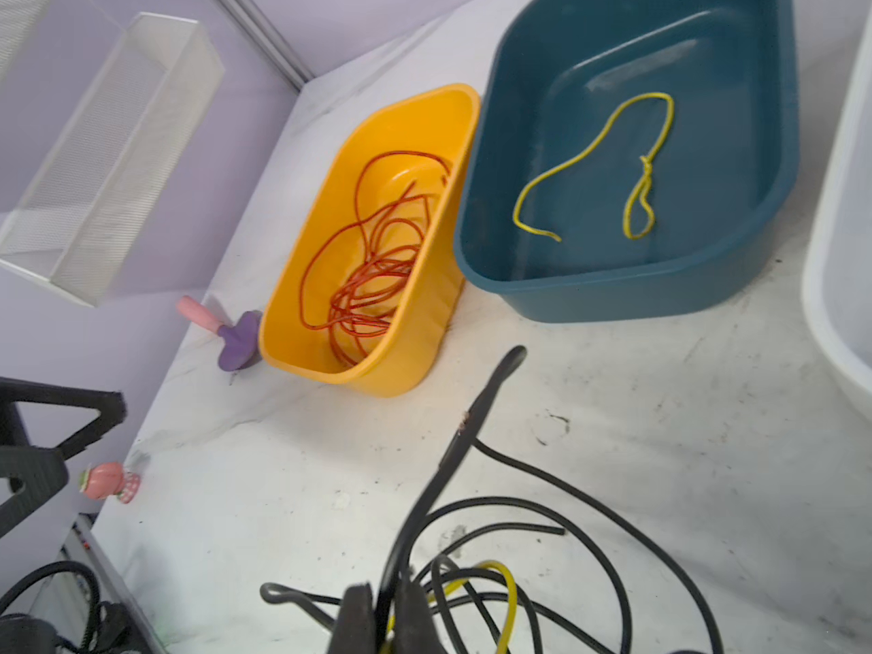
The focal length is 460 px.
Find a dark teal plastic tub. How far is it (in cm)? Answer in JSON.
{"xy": [675, 22], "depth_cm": 32.1}
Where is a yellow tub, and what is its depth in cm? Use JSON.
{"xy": [430, 124], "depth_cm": 40.6}
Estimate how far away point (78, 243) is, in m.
0.466
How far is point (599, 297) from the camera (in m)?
0.239
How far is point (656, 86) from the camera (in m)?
0.319
